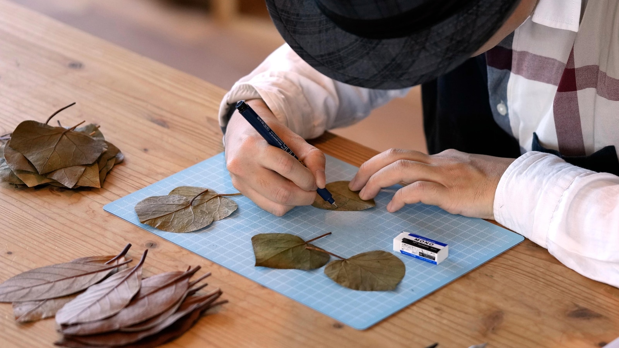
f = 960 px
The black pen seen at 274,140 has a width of 1cm.
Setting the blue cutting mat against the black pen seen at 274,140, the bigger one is the blue cutting mat.
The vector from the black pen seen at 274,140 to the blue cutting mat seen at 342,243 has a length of 14cm.
